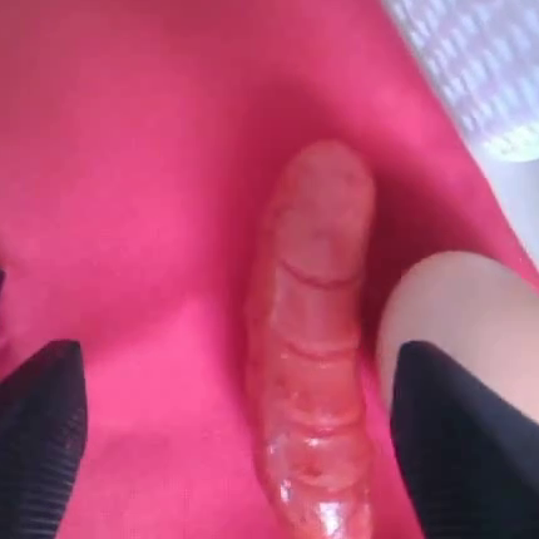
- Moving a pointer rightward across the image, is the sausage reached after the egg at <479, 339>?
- No
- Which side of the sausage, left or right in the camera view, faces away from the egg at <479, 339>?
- Left
